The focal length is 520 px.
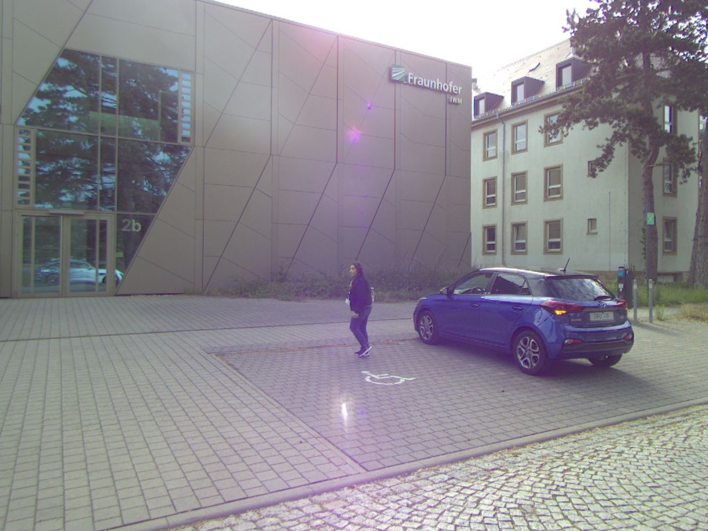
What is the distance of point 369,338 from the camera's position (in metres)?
8.46

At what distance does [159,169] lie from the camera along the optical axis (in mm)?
38376

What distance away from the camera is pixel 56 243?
630 inches

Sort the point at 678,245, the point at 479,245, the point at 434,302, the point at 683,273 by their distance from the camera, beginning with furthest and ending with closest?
1. the point at 479,245
2. the point at 678,245
3. the point at 683,273
4. the point at 434,302

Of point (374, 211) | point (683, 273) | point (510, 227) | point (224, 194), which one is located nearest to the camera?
point (224, 194)

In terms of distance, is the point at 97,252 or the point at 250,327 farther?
the point at 97,252

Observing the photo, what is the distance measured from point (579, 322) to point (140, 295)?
41.1 feet

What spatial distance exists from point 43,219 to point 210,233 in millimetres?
4964

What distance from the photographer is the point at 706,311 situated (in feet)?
47.2

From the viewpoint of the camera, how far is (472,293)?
8673 millimetres

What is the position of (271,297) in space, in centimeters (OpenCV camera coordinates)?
(-252, 92, 1599)

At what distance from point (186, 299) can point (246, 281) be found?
12.4 feet

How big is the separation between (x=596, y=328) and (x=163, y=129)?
3790 cm

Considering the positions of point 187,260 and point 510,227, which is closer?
point 187,260

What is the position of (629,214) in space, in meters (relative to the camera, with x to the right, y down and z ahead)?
(16.08, -2.87, 30.10)

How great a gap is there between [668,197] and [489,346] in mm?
29116

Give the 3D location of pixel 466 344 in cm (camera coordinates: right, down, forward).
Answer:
(202, 136, 940)

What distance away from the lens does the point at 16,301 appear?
13.8 m

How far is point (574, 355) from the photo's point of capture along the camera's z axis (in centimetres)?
847

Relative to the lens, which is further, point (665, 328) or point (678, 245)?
point (678, 245)

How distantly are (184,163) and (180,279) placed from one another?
12.4 feet

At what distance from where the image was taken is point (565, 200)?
33.4 m

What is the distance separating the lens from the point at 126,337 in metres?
9.06
